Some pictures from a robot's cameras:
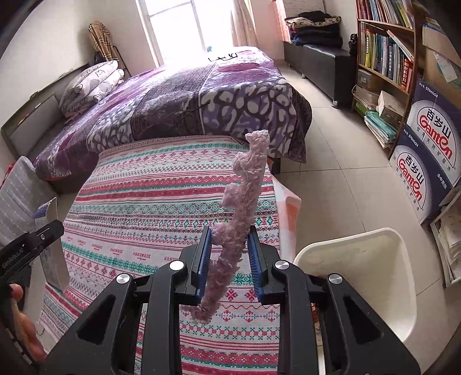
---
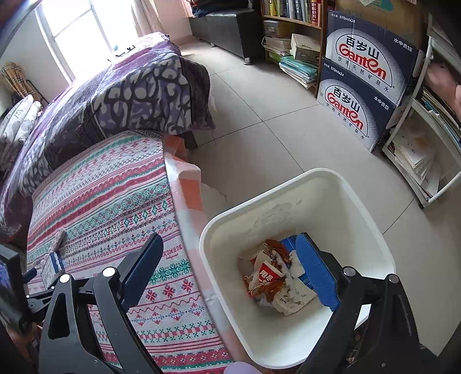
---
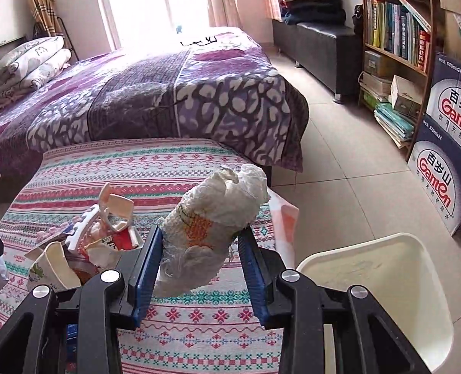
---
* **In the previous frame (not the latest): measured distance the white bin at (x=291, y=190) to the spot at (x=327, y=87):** 64cm.
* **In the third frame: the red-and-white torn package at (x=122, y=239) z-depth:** 26cm.
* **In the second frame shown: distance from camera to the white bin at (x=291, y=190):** 24cm.
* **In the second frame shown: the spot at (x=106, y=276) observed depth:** 6cm.
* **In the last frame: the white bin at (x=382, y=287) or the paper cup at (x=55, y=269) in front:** The paper cup.
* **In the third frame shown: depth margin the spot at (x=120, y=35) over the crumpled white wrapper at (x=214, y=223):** 194cm.
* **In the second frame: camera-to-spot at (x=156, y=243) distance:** 10cm.
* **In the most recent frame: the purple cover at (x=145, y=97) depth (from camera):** 54cm.
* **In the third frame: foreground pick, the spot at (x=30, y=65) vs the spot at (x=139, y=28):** The spot at (x=30, y=65).
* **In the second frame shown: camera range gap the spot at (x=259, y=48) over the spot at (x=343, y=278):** 78cm.
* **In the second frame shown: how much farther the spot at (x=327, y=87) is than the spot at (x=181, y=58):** 19cm.
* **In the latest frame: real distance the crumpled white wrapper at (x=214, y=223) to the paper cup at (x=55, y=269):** 26cm.
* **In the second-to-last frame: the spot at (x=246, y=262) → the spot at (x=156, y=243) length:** 34cm.
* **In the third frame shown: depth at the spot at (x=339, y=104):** 114cm.
